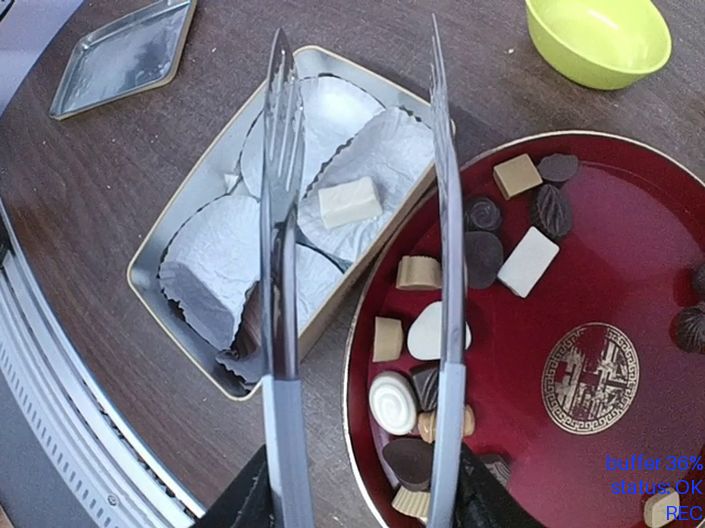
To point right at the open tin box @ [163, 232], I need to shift 12.6 cm left and 1.7 cm up.
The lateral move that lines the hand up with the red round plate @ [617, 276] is 16.1 cm right.
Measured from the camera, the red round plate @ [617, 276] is 19.6 cm away.
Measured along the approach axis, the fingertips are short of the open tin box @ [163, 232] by 14.2 cm.
